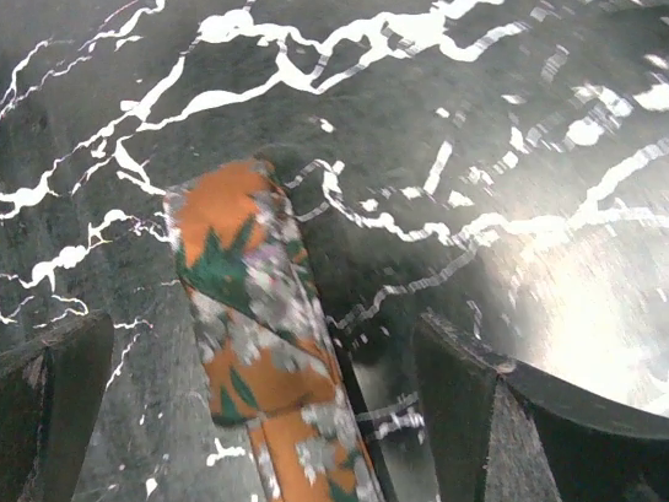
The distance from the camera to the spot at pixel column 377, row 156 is 0.186 m.
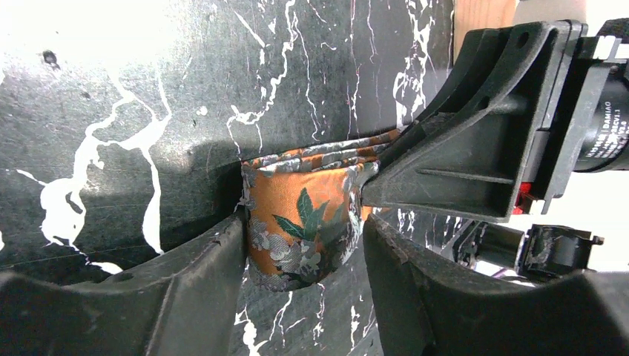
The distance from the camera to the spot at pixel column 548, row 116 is 0.152 m.
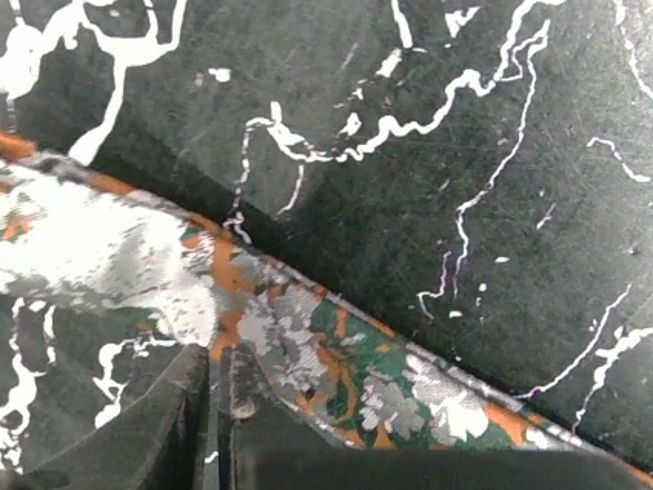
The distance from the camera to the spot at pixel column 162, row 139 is 0.162 m.
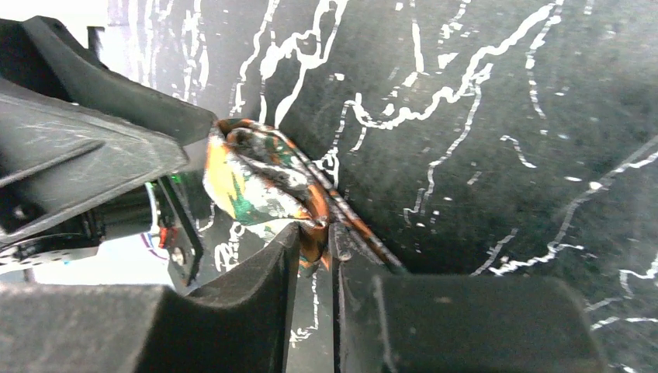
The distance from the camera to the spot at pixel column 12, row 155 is 0.142 m.
